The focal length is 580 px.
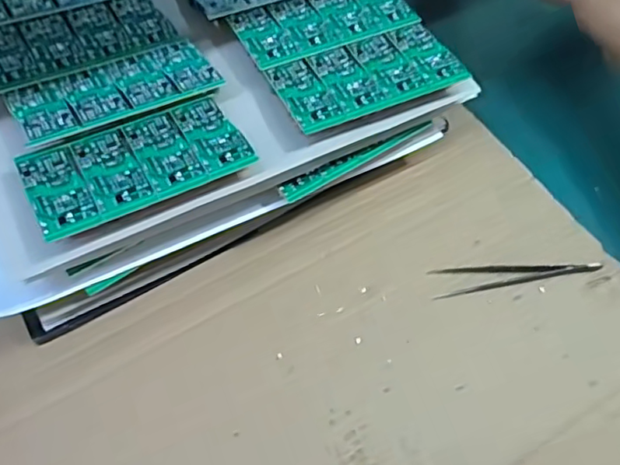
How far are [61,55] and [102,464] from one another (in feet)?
0.94

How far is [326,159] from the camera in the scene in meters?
0.42

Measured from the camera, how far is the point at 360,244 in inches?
17.76

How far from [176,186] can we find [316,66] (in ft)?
0.47

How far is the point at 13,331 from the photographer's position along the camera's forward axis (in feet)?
1.40

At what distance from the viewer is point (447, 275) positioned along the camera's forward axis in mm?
450

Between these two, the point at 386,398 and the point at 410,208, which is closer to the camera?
the point at 386,398

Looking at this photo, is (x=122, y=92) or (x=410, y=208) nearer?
(x=122, y=92)

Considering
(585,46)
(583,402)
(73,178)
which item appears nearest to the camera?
(73,178)

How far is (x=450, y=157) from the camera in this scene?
0.49 meters

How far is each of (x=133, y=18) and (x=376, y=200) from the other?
0.24 m

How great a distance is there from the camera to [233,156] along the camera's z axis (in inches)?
14.73

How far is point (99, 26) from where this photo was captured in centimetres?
43.9

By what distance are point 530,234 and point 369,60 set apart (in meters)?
0.19

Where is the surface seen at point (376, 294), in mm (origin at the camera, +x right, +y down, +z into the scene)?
(50, 47, 437)

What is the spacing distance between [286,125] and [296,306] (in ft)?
0.43

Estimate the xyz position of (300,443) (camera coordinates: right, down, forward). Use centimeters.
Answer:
(-0.6, 13.9, 38.2)

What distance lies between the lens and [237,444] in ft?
1.25

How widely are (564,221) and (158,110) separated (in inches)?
12.89

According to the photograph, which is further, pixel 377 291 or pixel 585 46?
pixel 585 46

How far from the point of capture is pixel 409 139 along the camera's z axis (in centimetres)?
46.4

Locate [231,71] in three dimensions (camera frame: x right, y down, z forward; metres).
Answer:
(-0.060, -0.122, 0.439)

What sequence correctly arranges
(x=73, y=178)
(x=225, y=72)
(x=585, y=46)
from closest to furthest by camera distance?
(x=73, y=178), (x=225, y=72), (x=585, y=46)
